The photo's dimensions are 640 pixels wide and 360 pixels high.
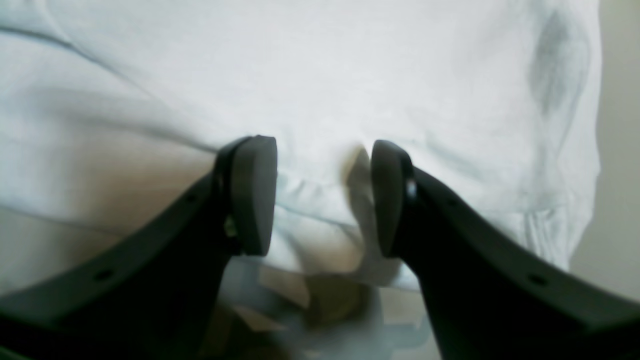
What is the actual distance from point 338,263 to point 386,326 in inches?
1.95

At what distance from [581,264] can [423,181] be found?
0.142 meters

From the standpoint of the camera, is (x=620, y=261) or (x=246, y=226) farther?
(x=620, y=261)

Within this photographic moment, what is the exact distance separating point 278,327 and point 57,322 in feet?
0.300

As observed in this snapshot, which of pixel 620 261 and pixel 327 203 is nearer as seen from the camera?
pixel 327 203

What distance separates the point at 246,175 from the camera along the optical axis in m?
0.079

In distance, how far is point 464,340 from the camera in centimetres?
6.7

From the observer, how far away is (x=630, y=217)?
0.513ft

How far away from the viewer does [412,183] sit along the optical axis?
8.2 cm

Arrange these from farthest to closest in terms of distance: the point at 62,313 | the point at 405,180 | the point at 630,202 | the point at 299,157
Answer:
the point at 630,202 > the point at 299,157 > the point at 405,180 > the point at 62,313

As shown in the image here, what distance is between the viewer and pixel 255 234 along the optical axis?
8.5 centimetres

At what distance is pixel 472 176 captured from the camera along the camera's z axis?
126 millimetres

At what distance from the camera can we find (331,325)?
12.5 centimetres

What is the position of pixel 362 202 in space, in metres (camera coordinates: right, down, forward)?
(0.017, 0.009, 0.111)

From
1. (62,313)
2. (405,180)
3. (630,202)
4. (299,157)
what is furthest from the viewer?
(630,202)

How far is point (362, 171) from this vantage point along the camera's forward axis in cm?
11.5

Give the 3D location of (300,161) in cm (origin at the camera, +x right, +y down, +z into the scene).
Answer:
(-0.8, -0.8, 11.3)

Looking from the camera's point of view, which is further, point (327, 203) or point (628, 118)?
point (628, 118)

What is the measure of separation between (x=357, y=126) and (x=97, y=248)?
107 millimetres

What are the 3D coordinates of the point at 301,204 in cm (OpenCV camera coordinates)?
(-0.8, 1.0, 10.9)

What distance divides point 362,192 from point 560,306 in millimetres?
73

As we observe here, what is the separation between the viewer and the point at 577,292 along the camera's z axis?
0.160 ft

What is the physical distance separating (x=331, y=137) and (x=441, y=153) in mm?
51
